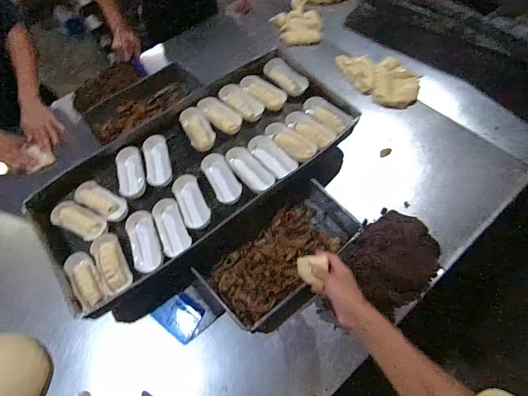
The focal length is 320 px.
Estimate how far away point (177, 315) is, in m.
0.741
